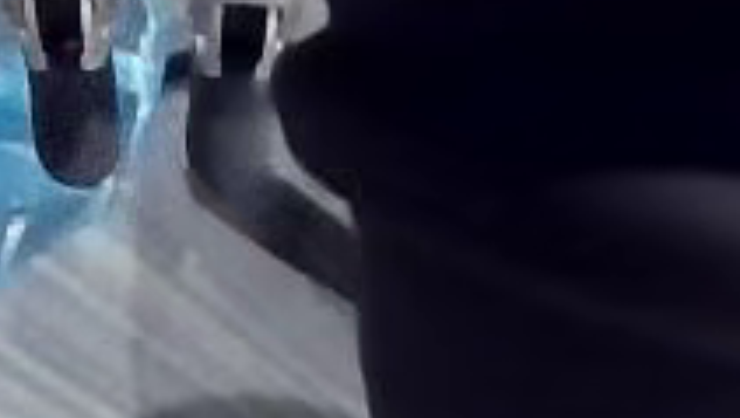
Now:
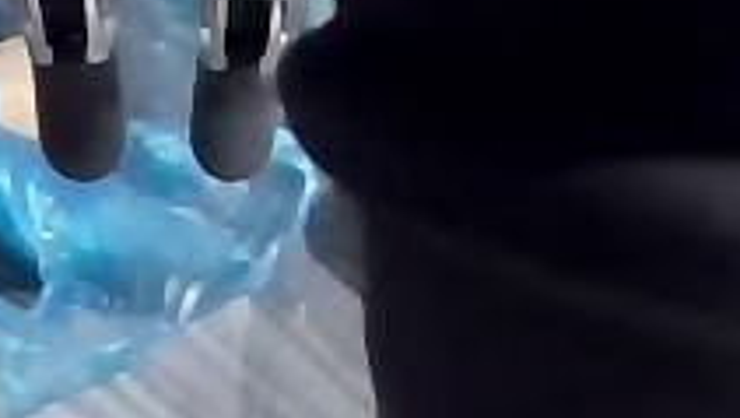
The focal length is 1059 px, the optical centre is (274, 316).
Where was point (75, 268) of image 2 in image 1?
out of view
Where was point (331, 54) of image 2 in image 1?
on the gripper
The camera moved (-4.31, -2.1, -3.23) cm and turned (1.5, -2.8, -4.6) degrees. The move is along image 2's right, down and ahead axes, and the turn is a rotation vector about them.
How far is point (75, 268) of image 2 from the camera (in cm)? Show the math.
Match in image 1: out of view, so can't triangulate
Depth ~ 48.2 cm
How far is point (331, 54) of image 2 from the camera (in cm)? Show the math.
Match in image 1: it moves with the camera, so can't triangulate
Depth ~ 6.7 cm
